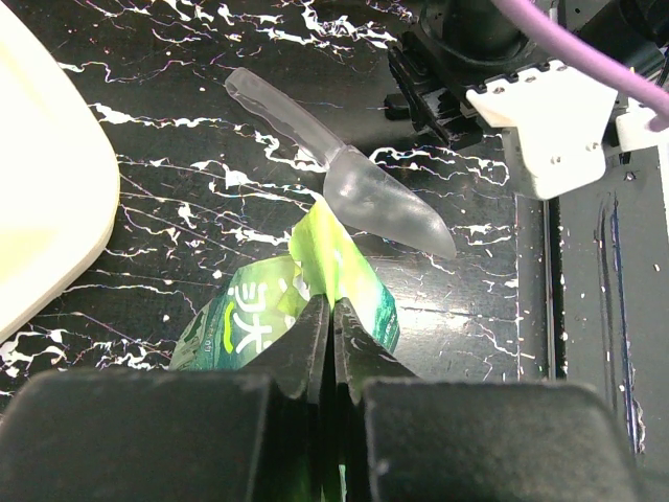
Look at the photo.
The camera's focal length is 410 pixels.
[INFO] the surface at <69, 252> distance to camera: 22cm.
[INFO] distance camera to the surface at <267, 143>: 34cm.
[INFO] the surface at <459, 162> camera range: 38cm.
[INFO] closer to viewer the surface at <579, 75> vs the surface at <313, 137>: The surface at <579, 75>.
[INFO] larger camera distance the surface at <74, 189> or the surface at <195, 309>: The surface at <195, 309>.
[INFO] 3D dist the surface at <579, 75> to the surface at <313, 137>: 20cm.
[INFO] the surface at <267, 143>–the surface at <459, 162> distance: 18cm.
